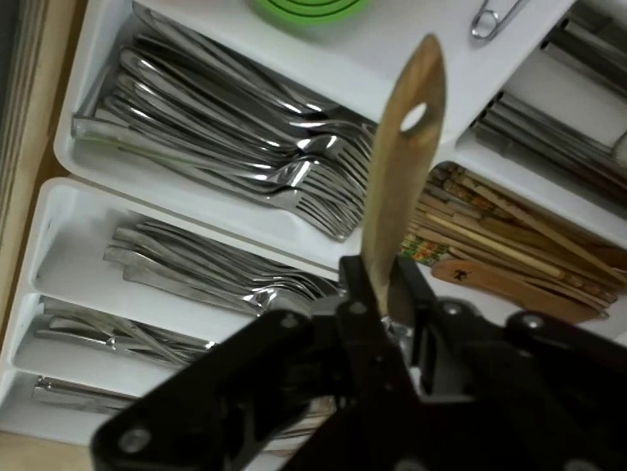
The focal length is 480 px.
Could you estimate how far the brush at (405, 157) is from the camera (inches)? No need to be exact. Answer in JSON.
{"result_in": 6}
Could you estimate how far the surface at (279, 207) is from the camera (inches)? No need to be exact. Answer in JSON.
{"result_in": 15}
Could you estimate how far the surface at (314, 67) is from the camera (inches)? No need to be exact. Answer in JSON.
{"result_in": 12}
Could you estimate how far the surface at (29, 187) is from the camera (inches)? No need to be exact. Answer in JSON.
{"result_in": 13}
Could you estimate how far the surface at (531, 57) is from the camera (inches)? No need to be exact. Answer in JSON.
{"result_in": 12}
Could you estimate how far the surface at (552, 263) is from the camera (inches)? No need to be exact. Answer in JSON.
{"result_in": 17}
